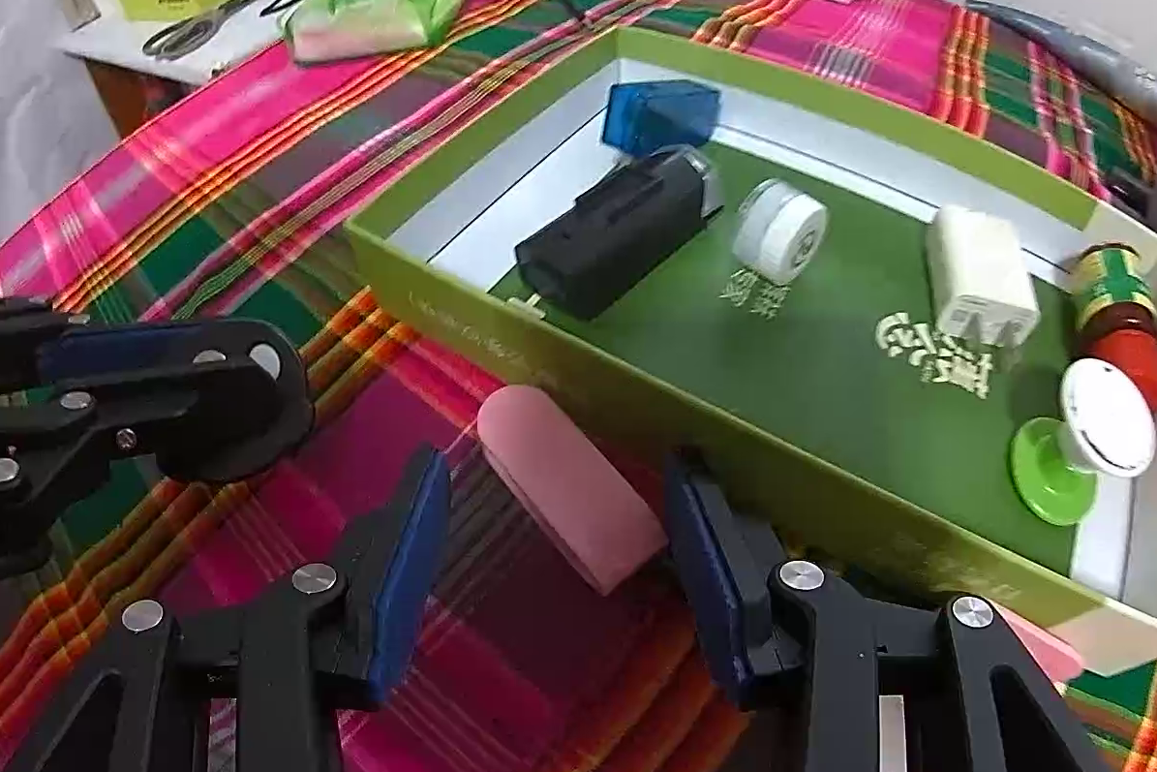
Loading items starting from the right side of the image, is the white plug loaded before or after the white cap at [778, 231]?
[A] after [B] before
[B]

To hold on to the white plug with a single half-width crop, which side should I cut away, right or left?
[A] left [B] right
[A]

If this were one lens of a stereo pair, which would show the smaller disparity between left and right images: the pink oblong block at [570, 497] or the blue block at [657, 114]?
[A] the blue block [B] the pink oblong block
[A]

